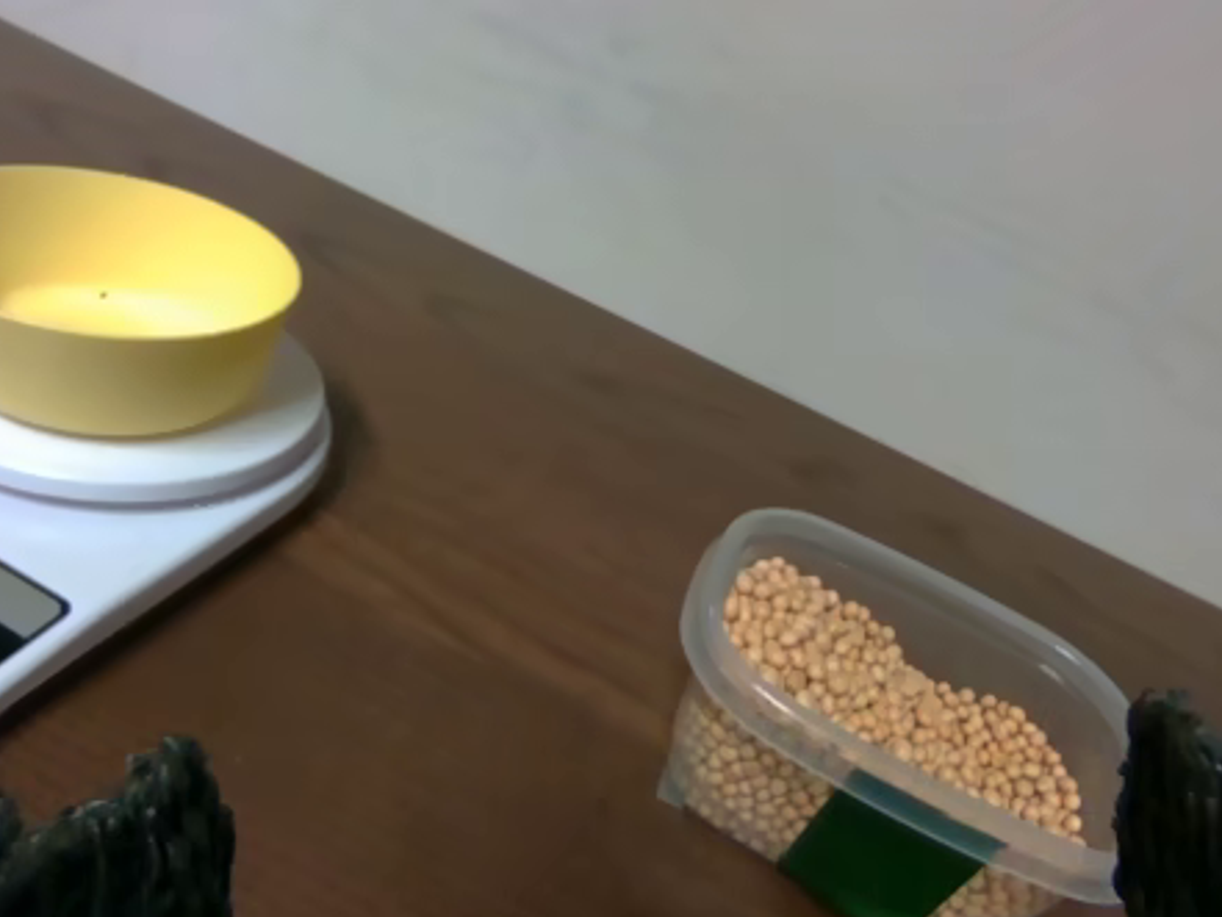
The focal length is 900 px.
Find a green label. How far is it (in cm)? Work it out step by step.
Location: (863, 860)
Opposite edges: (825, 806), (945, 900)
Apparent span = √((945 - 825)² + (900 - 806)²) = 152 px
Physical span ≈ 4.5 cm
Distance = focal length · physical span / apparent span = 900 · 4.5 / 152 = 26.6 cm
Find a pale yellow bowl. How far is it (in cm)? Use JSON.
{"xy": [98, 289], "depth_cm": 33.8}
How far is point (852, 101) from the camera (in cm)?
52.0
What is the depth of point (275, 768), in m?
0.261
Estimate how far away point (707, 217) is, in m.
0.575
